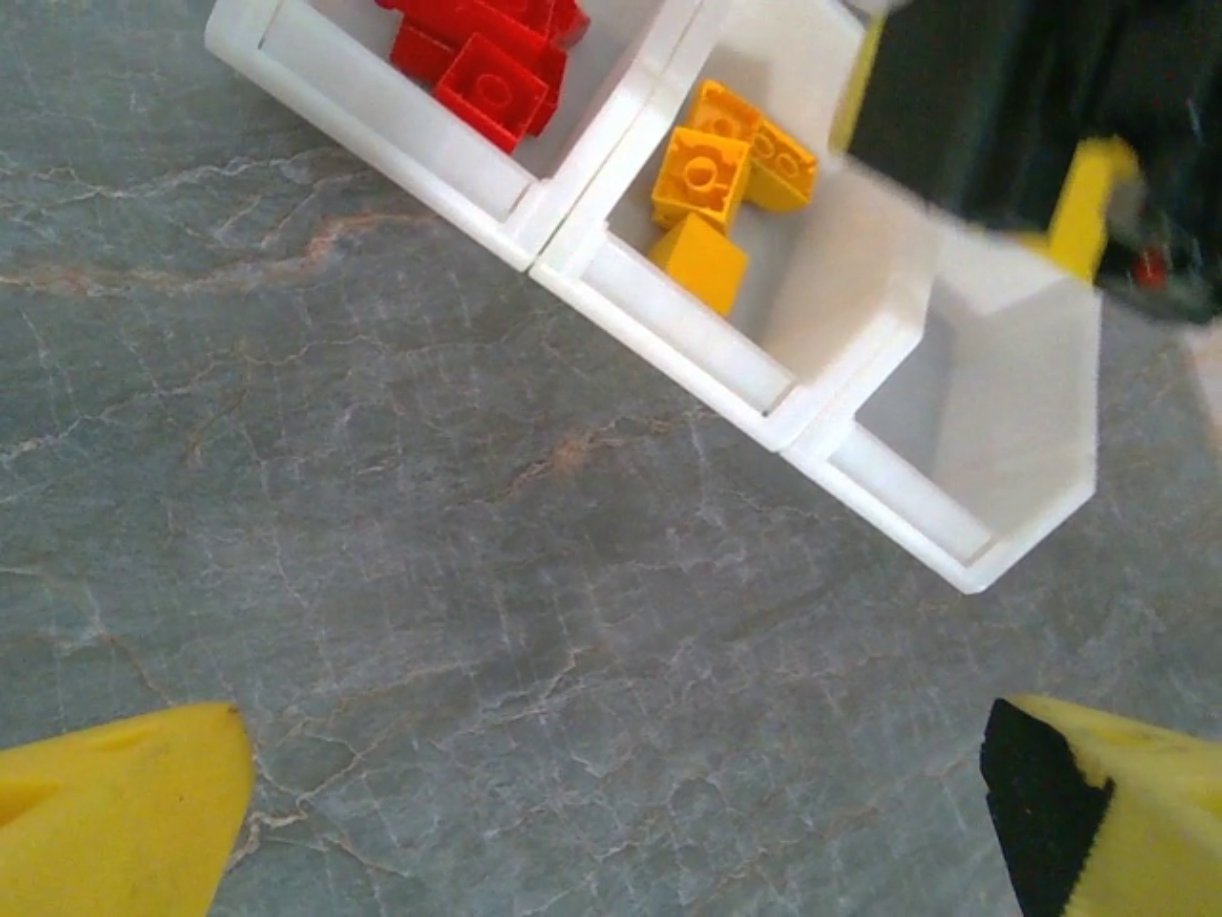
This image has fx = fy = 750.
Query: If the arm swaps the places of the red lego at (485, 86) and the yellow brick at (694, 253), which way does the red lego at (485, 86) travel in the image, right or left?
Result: Right.
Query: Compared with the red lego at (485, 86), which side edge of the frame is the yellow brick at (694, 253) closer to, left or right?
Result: Right.
